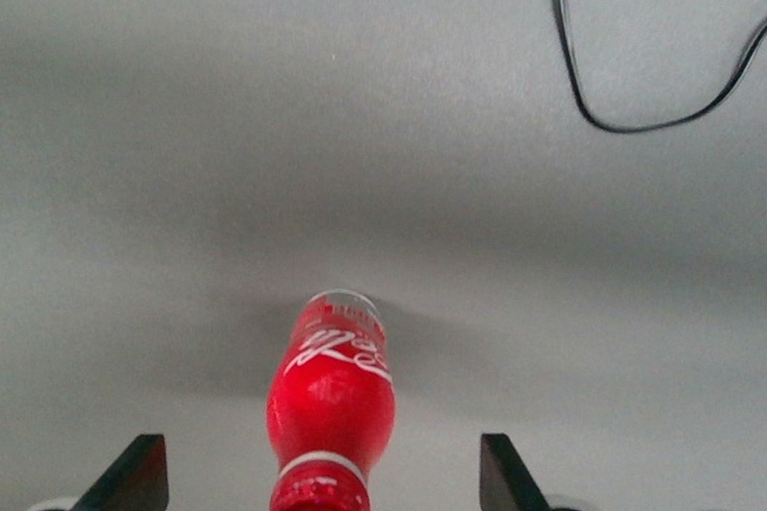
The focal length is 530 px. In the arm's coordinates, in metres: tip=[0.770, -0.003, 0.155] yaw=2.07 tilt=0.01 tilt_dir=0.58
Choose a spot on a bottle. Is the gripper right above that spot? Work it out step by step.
Bottle: pixel (330, 398)
Going straight down, the gripper lands at: (317, 444)
Offset right in the picture ≈ 0.003 m
Offset up in the picture ≈ 0.001 m
Picture right, in the arm's axes = (cos(yaw), sin(yaw)) = (cos(2.07), sin(2.07)) = (-0.479, 0.878)
Picture up, in the arm's axes = (-sin(yaw), cos(yaw)) = (-0.878, -0.479)
Move = offset right × picture right + offset up × picture up = 0.003 × (-0.479, 0.878) + 0.001 × (-0.878, -0.479) = (-0.002, 0.002) m
Goal = tip + move = (0.770, -0.003) + (-0.002, 0.002) = (0.768, -0.001) m
Distance to move = √((-0.002)² + 0.002²) = 0.003 m
Lined up (within 0.02 m)? 0.003 < 0.02, so yes
